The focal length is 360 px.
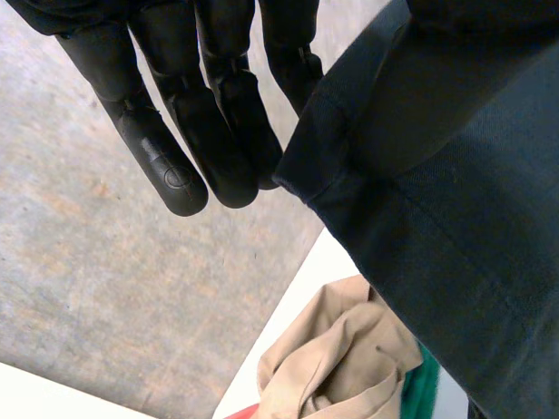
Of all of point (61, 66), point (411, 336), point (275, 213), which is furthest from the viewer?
point (275, 213)

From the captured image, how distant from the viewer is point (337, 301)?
0.43 m

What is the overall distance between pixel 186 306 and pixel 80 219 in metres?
0.25

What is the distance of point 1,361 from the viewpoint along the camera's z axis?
0.58m

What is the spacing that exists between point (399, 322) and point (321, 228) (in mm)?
404

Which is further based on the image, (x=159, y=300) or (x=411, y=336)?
(x=159, y=300)

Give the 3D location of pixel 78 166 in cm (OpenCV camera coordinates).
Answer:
(-33.2, -7.1, 58.1)

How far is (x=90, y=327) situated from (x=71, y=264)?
12.1cm

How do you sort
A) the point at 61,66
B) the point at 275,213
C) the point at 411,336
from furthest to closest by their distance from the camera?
the point at 275,213, the point at 61,66, the point at 411,336

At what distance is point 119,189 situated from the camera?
0.61 meters

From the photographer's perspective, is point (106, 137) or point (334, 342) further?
point (106, 137)

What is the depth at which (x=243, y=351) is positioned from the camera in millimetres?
734

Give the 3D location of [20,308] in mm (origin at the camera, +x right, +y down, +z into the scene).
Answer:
(-429, 165, 579)

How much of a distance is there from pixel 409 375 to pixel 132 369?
0.52 metres

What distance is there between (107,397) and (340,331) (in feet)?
1.67

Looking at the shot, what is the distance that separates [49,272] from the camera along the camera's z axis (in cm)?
58.9

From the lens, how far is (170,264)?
0.66 m

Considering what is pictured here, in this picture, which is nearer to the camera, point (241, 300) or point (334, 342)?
point (334, 342)

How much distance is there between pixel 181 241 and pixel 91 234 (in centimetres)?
15.2

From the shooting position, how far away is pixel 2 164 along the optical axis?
0.54 meters

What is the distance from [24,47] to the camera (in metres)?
0.52

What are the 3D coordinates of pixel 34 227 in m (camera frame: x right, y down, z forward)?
(-0.399, 0.029, 0.570)

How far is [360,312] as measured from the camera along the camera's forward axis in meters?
0.41
